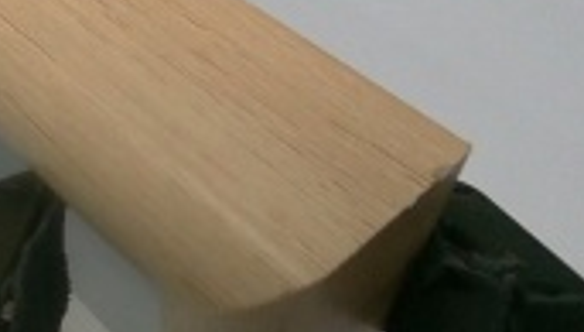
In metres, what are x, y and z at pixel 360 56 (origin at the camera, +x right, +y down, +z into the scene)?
(0.022, -0.038, 0.273)

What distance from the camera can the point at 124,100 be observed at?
0.240 ft

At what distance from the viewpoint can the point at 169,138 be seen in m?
0.071

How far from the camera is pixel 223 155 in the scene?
7.1 cm

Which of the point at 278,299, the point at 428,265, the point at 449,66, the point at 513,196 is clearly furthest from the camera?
the point at 449,66

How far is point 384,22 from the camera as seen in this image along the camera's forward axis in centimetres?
28.9

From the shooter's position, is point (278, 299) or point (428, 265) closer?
point (278, 299)

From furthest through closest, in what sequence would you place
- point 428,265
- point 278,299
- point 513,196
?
point 513,196, point 428,265, point 278,299

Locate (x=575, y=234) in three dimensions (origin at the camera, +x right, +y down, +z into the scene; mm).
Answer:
(80, 20, 232)

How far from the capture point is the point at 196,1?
84mm

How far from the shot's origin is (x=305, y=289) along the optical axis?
65 millimetres

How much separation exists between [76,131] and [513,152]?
201 mm

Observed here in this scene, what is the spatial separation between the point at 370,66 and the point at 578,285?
19.7cm

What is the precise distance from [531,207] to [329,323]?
0.173 meters

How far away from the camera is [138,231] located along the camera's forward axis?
0.224ft

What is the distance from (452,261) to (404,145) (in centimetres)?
1.5

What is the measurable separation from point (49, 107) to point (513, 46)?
0.240 m

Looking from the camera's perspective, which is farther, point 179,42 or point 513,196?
point 513,196

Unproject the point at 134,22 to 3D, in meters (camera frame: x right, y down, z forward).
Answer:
(-0.017, -0.016, 0.081)

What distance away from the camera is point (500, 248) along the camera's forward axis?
85 millimetres

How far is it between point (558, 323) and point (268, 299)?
0.099 feet

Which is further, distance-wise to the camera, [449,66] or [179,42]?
[449,66]

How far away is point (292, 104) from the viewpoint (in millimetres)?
77
